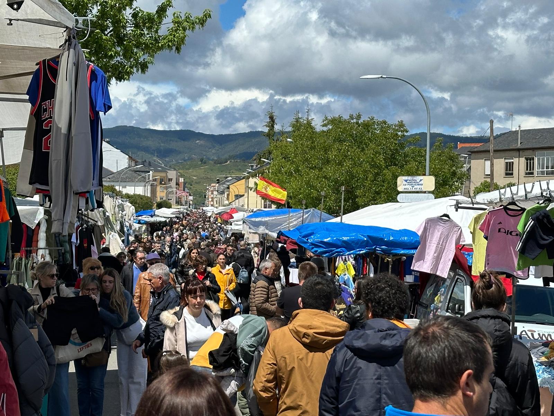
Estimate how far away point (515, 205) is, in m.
7.73
